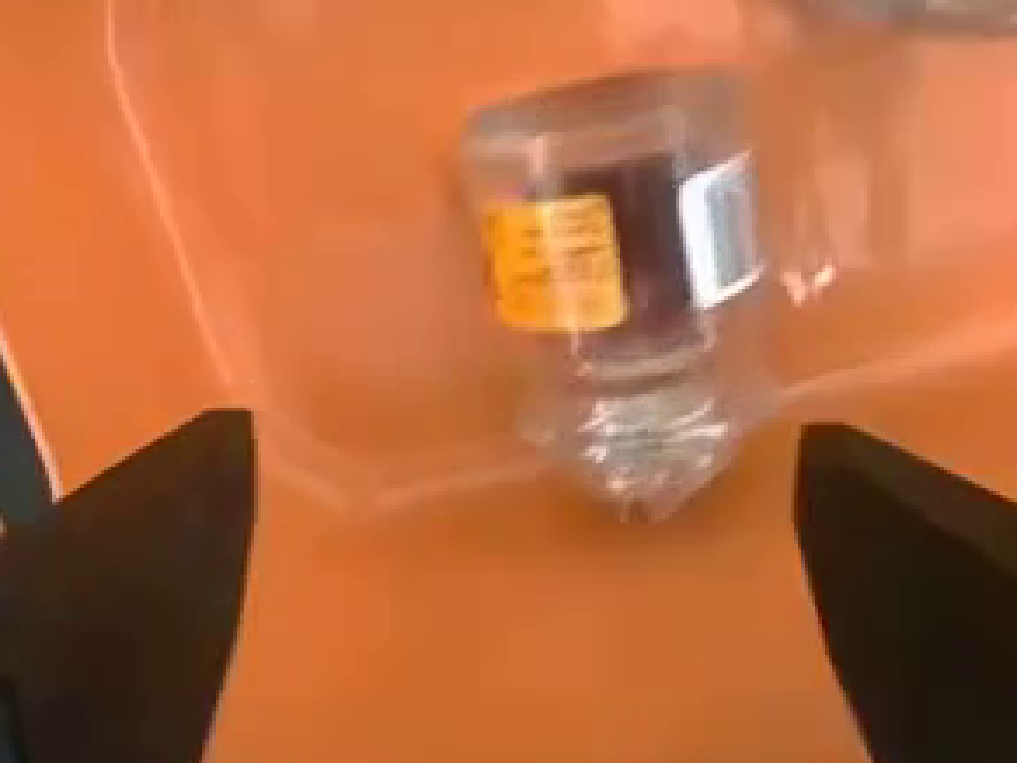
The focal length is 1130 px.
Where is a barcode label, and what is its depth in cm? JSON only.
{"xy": [715, 189], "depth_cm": 15.9}
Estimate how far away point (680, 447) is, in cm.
16.7
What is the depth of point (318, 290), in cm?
19.1
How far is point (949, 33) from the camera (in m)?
0.138
